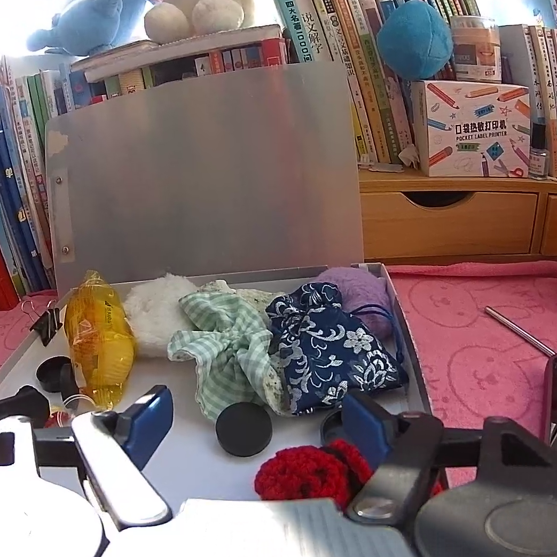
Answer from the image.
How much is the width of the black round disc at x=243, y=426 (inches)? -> Around 1.3 in
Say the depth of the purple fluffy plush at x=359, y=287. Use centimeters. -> Around 29.4 cm
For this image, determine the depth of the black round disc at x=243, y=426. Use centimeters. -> Around 22.6 cm
